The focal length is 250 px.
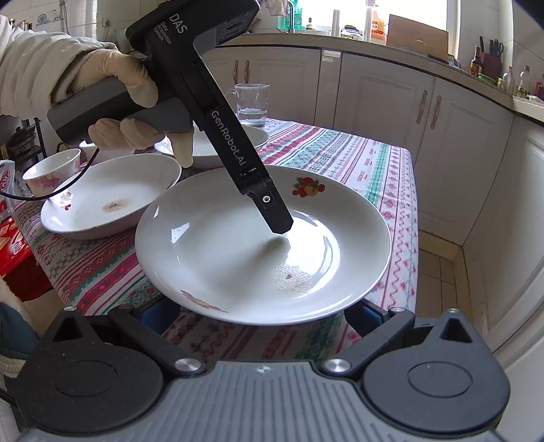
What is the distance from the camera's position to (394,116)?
2.704ft

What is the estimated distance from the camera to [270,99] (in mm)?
1032

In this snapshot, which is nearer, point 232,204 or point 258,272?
point 258,272

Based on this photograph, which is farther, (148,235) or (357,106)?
(357,106)

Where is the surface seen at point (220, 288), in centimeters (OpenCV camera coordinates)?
(-2.6, 3.3, 14.6)

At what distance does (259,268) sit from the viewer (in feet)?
0.526

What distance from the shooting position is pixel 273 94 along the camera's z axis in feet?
3.313

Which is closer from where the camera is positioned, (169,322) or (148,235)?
(169,322)

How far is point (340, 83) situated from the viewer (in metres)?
0.854

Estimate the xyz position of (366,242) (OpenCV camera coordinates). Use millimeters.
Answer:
(67, 6, 158)

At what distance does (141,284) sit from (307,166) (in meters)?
0.283

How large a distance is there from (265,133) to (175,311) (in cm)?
33.7

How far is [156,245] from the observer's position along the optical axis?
0.488 ft

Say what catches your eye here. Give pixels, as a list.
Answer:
- small floral bowl (51, 167)
- glass mug (251, 101)

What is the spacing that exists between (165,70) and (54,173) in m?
0.259

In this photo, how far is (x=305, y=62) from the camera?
86.2 cm

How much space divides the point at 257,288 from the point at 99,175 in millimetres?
292

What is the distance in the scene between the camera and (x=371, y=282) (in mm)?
118
